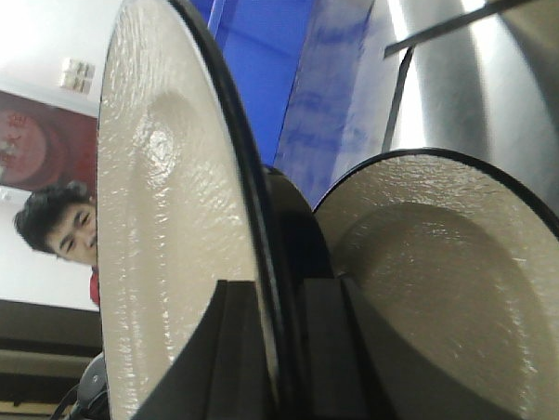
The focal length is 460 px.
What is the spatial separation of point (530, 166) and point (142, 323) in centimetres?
28.9

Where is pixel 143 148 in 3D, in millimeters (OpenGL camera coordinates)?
(-64, 29, -215)

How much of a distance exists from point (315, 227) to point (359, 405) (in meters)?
0.094

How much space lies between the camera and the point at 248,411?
0.070 meters

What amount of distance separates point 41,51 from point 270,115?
223.6 cm

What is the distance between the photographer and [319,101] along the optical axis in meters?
0.722

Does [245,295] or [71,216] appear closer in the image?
[245,295]

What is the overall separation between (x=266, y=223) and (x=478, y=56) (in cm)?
39.3

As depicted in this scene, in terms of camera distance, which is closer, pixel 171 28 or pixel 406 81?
pixel 171 28

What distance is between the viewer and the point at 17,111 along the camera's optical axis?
244.8cm

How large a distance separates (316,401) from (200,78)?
0.304ft

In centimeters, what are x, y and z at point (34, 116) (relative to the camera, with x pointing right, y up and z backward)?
(-132.8, 50.9, -249.2)

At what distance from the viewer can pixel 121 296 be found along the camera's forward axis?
9.80 inches

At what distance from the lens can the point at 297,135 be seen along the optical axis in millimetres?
765

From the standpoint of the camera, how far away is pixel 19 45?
2.438 m

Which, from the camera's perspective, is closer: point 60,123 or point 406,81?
point 406,81

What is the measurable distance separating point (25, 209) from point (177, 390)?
1.222 m

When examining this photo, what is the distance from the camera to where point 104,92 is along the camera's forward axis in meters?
0.223

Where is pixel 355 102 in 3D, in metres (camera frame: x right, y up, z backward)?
(0.102, 0.146, -0.616)

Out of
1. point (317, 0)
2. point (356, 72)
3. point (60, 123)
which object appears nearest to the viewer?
point (356, 72)

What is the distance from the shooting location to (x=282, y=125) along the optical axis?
80.7 centimetres

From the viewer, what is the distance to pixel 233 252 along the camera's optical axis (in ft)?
0.499

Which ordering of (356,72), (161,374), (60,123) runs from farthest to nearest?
(60,123)
(356,72)
(161,374)
